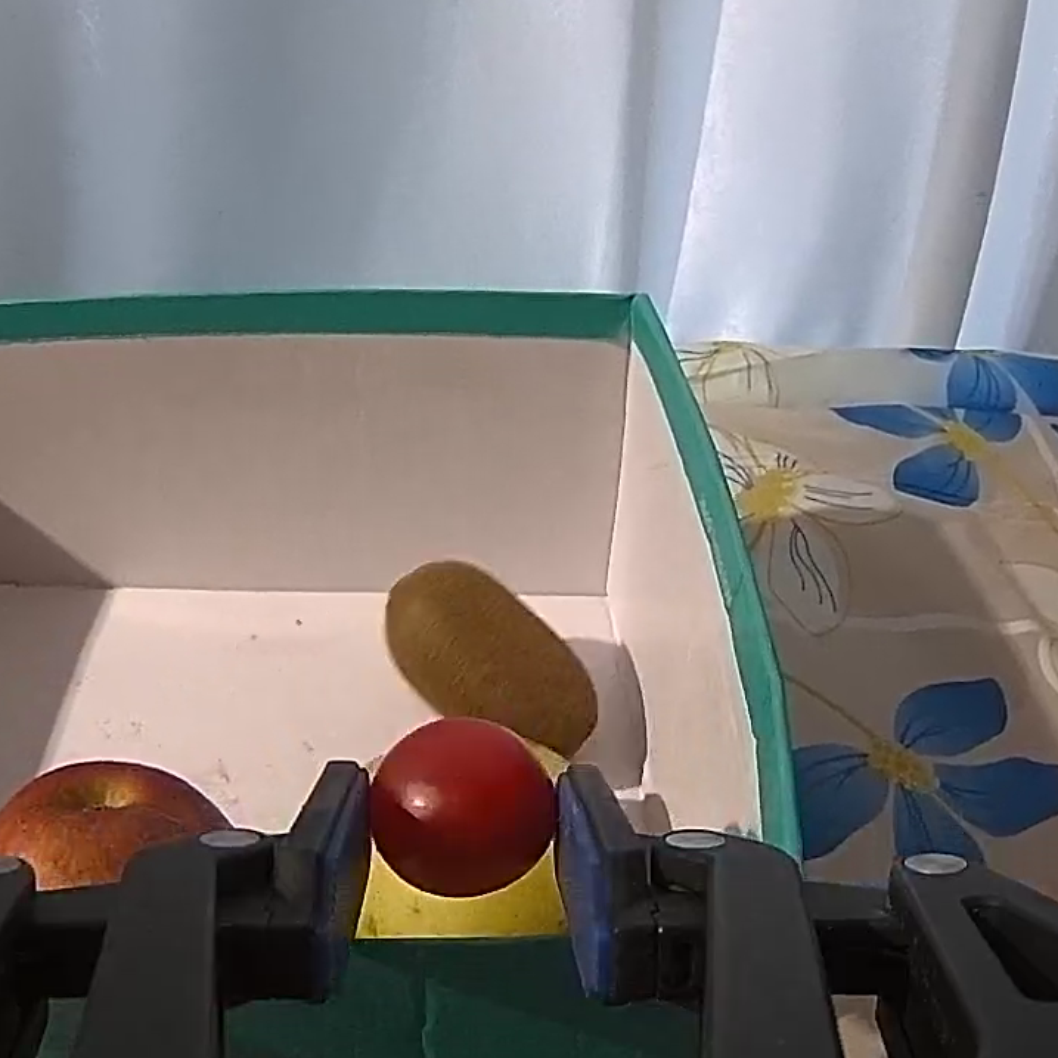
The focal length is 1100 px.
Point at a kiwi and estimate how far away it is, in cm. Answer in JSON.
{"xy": [472, 649], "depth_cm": 29.8}
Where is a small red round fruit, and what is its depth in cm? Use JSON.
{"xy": [464, 809], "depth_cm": 13.1}
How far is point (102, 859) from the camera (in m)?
0.21
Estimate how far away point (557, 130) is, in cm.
46.5
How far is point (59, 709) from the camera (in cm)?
31.7
